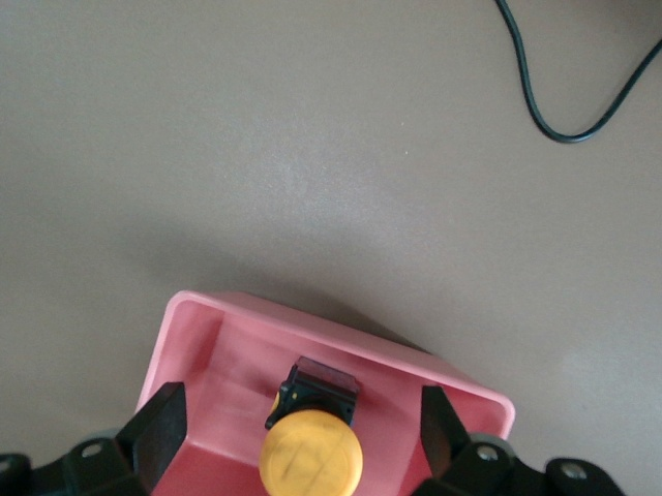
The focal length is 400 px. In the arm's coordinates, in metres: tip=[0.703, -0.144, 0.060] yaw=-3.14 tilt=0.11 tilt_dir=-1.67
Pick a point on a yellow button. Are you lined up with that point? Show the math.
Yellow button: at (308, 453)
Going straight down, the gripper lands at: (307, 395)
Offset right in the image ≈ 0.001 m
Offset up in the image ≈ -0.016 m
Image right, in the arm's axes = (cos(yaw), sin(yaw)) = (cos(-3.14), sin(-3.14)) = (-1.000, -0.002)
Image up, in the arm's axes = (-sin(yaw), cos(yaw)) = (0.002, -1.000)
Move = offset right × image right + offset up × image up = 0.001 × (-1.000, -0.002) + (-0.016) × (0.002, -1.000) = (-0.001, 0.016) m
Target = tip + move = (0.703, -0.144) + (-0.001, 0.016) = (0.702, -0.128) m
Distance to move = √((-0.001)² + 0.016²) = 0.016 m
Lined up (within 0.02 m)? 0.016 < 0.02, so yes
